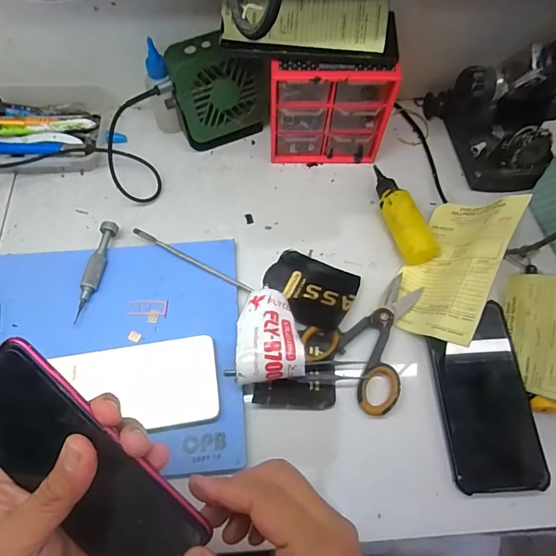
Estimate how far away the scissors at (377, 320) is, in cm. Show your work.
Edge pixels: (388, 283), (387, 412)
Actual size across the line of sight ≈ 12.3 cm
Apparent size = √((388 − 387)² + (412 − 283)²) = 129 px
Focal length ≈ 420 px
Depth = focal length × actual size / apparent size = 420 × 12.3 / 129 = 40.0 cm
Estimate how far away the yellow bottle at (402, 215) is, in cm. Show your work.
Edge pixels: (375, 165), (423, 263)
Actual size across the line of sight ≈ 11.8 cm
Apparent size = √((423 − 375)² + (263 − 165)²) = 109 px
Depth = focal length × actual size / apparent size = 420 × 11.8 / 109 = 45.5 cm
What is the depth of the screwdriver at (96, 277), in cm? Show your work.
Edge pixels: (111, 221), (74, 323)
Actual size across the line of sight ≈ 10.9 cm
Apparent size = √((111 − 74)² + (323 − 221)²) = 109 px
Depth = focal length × actual size / apparent size = 420 × 10.9 / 109 = 42.0 cm
